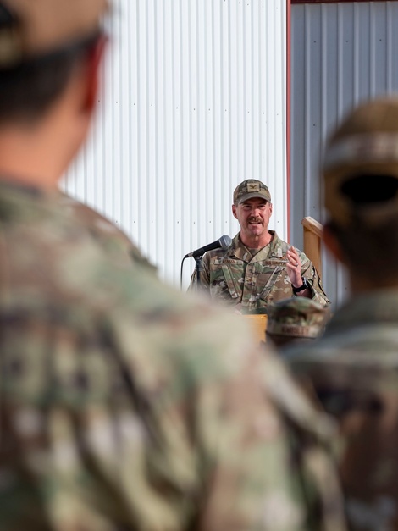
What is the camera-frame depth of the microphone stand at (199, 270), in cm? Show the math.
Edges: (197, 255), (201, 289)
Actual size across the view ≈ 24.3 cm
Size in the image = √((201 − 197)² + (289 − 255)²) = 34 px
Focal length ≈ 2520 px
Depth = focal length × actual size ÷ size in the image = 2520 × 24.3 ÷ 34 = 1801.1 cm
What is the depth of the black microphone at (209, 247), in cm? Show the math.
Edges: (186, 257), (228, 236)
Actual size across the view ≈ 33.6 cm
Size in the image = √((228 − 186)² + (257 − 236)²) = 47 px
Depth = focal length × actual size ÷ size in the image = 2520 × 33.6 ÷ 47 = 1801.5 cm
